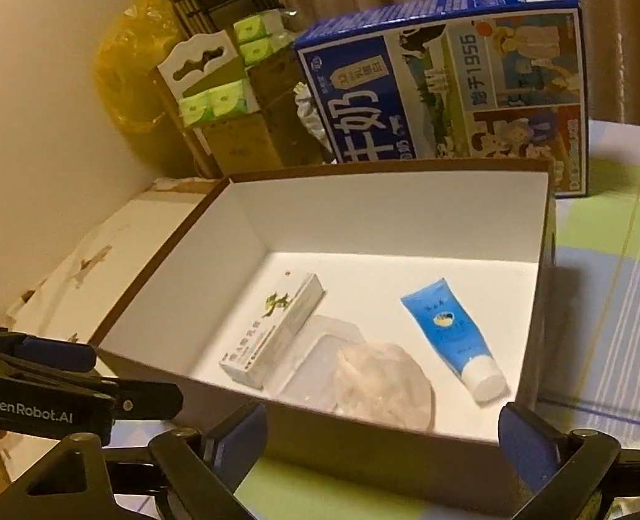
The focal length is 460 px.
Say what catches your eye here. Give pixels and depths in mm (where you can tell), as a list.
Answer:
- blue tube (449,331): 372 mm
- white medicine carton (276,328): 426 mm
- brown box (539,301)
- beige cloth (384,387): 289 mm
- clear plastic case (321,358)

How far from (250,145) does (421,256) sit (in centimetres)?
96.0

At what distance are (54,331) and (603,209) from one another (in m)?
1.377

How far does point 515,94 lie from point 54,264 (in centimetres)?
166.2

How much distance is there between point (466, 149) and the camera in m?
0.460

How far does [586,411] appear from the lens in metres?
0.283

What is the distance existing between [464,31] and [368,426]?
1.141 ft

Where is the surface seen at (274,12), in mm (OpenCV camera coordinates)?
(-175, -825, 1396)

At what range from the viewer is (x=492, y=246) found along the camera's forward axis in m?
0.415

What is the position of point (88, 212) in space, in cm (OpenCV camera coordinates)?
(-89.1, -19.1, 161.9)

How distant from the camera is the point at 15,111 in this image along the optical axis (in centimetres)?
128.6

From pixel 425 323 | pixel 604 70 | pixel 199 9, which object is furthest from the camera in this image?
pixel 199 9

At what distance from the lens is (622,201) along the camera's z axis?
427 mm

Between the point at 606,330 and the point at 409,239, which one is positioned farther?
the point at 409,239

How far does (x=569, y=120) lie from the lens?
0.398 metres

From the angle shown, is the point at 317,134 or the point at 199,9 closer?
the point at 317,134

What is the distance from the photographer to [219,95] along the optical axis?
3.947 feet

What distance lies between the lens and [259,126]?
1245 millimetres
